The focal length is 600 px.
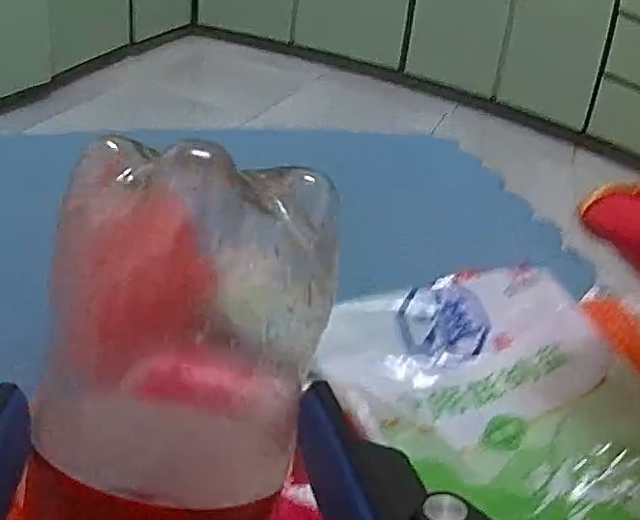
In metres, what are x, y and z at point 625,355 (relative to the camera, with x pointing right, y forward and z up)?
(0.134, 0.230, -0.039)

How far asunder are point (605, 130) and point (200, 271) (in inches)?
88.69

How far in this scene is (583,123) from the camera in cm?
202.9

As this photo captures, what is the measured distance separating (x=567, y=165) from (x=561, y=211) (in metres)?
0.36

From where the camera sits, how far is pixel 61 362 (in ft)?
0.33

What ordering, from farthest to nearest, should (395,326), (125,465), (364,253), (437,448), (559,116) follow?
(559,116) → (364,253) → (395,326) → (437,448) → (125,465)

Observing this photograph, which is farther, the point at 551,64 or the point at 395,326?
the point at 551,64

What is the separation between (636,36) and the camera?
178.1cm

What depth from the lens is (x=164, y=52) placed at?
2.23 metres

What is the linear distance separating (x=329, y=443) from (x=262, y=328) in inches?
0.95

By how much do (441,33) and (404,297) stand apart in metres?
2.05

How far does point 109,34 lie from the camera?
6.394ft

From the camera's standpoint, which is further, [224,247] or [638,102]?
[638,102]

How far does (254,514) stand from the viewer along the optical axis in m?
0.11

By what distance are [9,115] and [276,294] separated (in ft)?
5.99

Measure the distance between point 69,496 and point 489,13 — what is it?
2.19 metres

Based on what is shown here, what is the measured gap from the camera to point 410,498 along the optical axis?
0.284 ft

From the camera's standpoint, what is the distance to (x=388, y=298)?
0.27m

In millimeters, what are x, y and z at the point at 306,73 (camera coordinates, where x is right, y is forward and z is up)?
(-30, 2202, 705)

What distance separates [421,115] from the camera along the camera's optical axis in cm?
202.5

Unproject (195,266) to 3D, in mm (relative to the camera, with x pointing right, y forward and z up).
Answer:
(-21, 101, -1)

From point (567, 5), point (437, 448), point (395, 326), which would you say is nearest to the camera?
point (437, 448)

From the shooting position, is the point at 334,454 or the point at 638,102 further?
the point at 638,102
